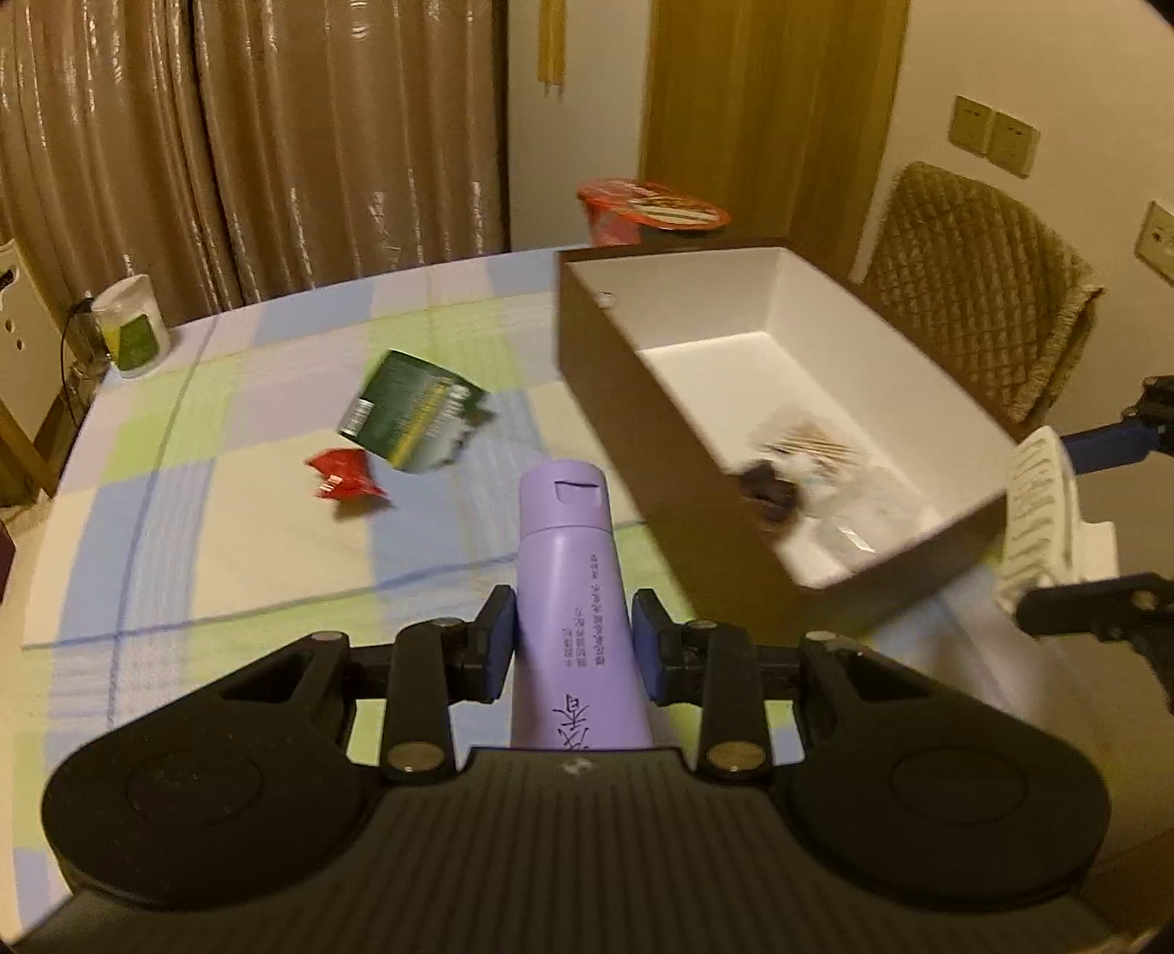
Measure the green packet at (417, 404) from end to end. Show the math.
Actual size ≈ 9.0 cm
Endpoints: (385, 458), (441, 368)
Apparent size = √((441 − 385)² + (458 − 368)²) = 106 px
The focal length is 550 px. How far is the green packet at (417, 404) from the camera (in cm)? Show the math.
Distance from the camera = focal length × actual size ÷ apparent size = 550 × 9.0 ÷ 106 = 46.7 cm
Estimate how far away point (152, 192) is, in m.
1.020
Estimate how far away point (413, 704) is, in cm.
7.3
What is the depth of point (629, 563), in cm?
36.6
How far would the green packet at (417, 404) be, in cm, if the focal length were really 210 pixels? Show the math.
Distance from the camera = focal length × actual size ÷ apparent size = 210 × 9.0 ÷ 106 = 17.8 cm
